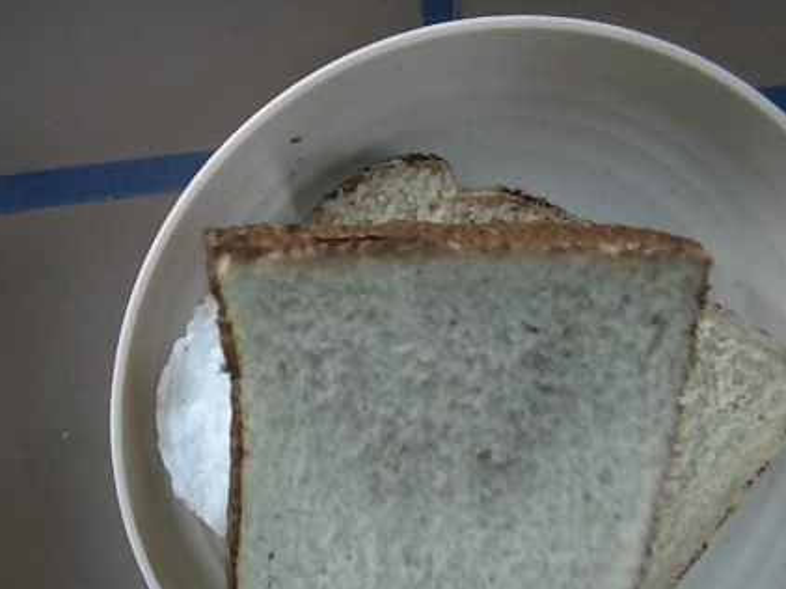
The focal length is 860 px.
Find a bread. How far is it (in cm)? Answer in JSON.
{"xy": [451, 438], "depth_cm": 19.9}
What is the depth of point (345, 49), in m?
0.228
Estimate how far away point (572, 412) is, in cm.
20.4
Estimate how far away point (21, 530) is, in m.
0.245
